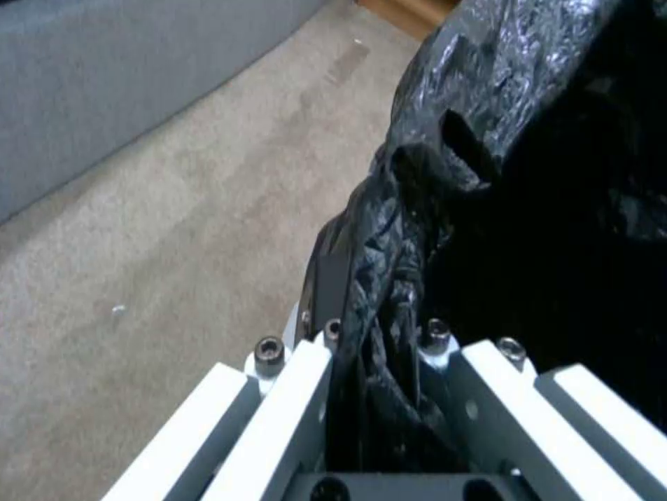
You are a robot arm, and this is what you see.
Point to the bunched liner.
(x=389, y=293)
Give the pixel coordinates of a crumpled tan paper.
I'd need a view that shows the crumpled tan paper, and this one doesn't.
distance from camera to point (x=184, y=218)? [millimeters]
Approx. 497 millimetres
